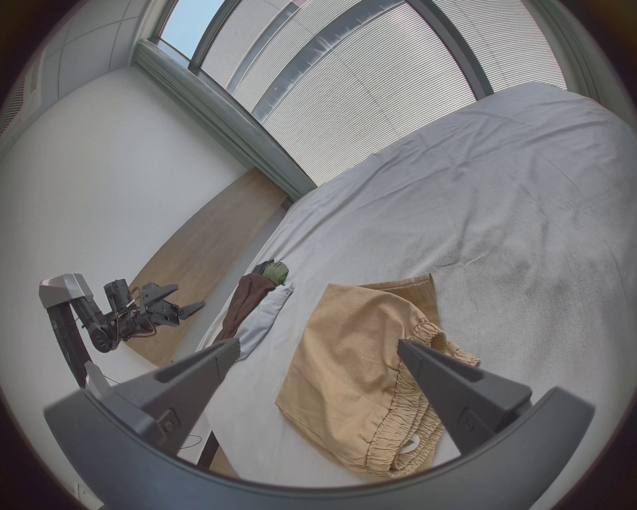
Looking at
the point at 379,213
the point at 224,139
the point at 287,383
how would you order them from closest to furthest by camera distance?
the point at 287,383 < the point at 379,213 < the point at 224,139

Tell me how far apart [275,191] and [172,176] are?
0.809 meters

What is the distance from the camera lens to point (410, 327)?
0.167 metres

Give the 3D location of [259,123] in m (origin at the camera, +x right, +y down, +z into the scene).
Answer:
(-0.479, -1.074, 1.144)

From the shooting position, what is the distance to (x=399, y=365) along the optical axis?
0.151 m

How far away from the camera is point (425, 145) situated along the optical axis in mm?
539

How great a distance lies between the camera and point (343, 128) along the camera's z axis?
1006mm

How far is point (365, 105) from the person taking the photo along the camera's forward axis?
2.787 ft

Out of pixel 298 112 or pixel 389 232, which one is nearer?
pixel 389 232

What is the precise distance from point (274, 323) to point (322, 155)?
47.95 inches

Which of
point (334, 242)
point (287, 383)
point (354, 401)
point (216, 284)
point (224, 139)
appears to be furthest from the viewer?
point (224, 139)

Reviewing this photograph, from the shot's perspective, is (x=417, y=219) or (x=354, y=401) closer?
(x=354, y=401)

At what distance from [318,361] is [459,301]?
8.08 inches

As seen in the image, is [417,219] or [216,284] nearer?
[417,219]

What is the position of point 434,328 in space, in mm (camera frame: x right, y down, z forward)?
(112, 70, 138)

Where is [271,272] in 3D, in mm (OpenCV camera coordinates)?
(-163, 57, 585)

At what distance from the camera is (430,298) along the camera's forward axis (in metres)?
0.200

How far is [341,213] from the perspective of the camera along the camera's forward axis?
0.623 m

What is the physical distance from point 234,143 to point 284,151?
0.420 m

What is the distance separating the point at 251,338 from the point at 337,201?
63.8 cm

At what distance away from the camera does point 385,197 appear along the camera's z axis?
0.484 meters

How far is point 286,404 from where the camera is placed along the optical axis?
209 mm

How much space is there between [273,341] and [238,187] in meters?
1.177
